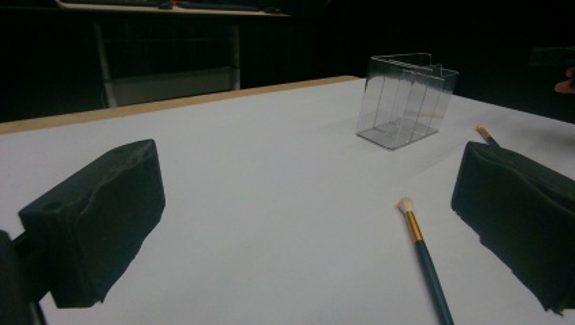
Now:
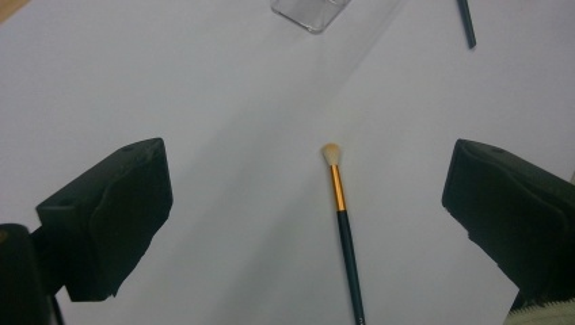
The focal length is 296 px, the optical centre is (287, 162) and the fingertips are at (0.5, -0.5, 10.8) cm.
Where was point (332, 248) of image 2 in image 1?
[411, 271]
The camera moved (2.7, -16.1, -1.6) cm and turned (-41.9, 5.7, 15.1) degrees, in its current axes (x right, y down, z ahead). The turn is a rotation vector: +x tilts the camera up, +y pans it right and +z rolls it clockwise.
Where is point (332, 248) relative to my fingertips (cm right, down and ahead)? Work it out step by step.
Same point in image 1: (411, 271)
Lens distortion: small
With the camera's turn undone = (411, 271) rotated by (41.9, -5.7, -15.1) degrees = (376, 13)
Disparity in y = 13 - 248 = -235 px
Pixels from centre = 13 - 162 = -149 px
Depth = (focal length × move down - pixels from centre × move ahead) / disparity = (296 × (-16.1) - (-149) × (-1.6)) / (-235) = (-4765.6 - 238.4) / (-235) = -5004 / (-235) = 21.3 cm
Right of the camera = (x - centre x) × depth / focal length = (332 - 287) × 21.3 / 296 = 3.2 cm
Down from the camera = (y - centre y) × depth / focal length = (248 - 162) × 21.3 / 296 = 6.2 cm
Offset = (right, down, depth) - fingertips = (3.2, 6.2, 21.3) - (0.5, -0.5, 10.8) = (2.7, 6.7, 10.5) cm
Is that point where the fingertips would close? no
